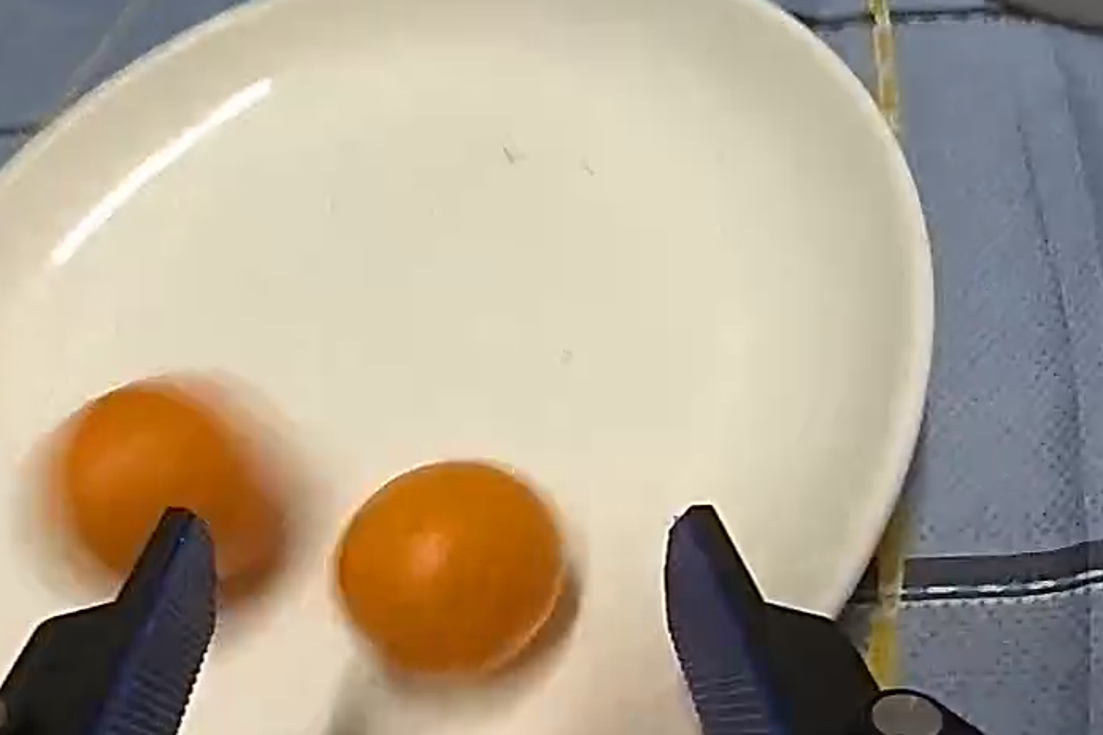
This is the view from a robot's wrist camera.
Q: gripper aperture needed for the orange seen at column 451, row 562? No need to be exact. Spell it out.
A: four centimetres
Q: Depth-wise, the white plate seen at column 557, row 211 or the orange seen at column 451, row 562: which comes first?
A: the orange
